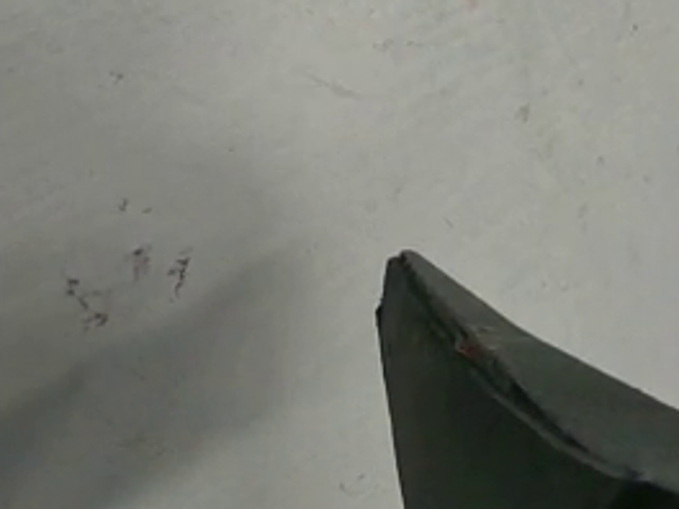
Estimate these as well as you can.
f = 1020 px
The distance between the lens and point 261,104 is one hundred seventy-three millimetres.
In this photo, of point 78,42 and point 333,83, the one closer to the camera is point 78,42.
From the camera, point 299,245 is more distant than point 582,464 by one hundred five millimetres.
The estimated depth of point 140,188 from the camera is one hundred sixty-three millimetres.
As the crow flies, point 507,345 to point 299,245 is eighty millimetres.
